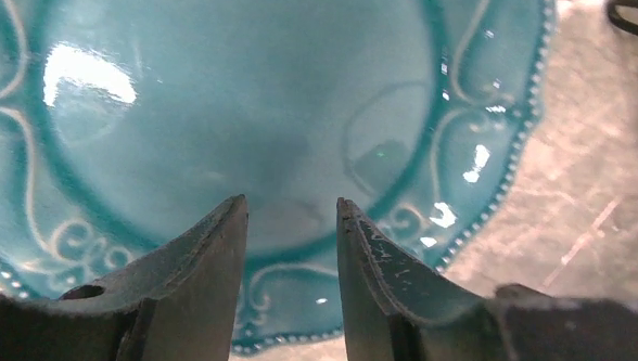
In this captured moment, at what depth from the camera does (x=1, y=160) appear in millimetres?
137

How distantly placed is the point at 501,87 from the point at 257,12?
0.089m

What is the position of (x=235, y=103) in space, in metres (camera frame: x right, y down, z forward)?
(-0.028, -0.026, 0.156)

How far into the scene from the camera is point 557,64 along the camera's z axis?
21.7 centimetres

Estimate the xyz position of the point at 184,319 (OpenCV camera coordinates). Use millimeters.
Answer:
(-23, 23, 80)

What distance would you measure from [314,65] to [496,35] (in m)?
0.063

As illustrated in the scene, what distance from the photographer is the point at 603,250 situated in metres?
0.280

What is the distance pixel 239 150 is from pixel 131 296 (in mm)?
95

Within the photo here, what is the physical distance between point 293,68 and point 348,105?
0.024 metres

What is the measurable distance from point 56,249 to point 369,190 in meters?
0.112

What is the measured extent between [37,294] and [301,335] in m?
0.097

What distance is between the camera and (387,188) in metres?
0.185

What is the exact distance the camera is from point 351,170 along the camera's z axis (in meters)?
0.178

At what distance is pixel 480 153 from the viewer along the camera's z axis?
0.580ft

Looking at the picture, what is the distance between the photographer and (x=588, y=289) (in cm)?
29.2

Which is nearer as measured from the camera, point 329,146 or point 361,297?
point 361,297

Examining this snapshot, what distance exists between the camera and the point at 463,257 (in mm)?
255

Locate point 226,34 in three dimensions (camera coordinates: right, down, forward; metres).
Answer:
(-0.029, -0.046, 0.145)

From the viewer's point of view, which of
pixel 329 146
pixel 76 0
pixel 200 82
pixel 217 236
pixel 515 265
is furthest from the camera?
pixel 515 265

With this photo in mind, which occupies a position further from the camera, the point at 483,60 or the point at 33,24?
the point at 483,60

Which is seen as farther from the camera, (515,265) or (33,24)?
(515,265)

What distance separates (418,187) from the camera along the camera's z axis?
0.185 metres

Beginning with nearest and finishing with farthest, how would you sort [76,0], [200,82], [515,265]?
1. [76,0]
2. [200,82]
3. [515,265]
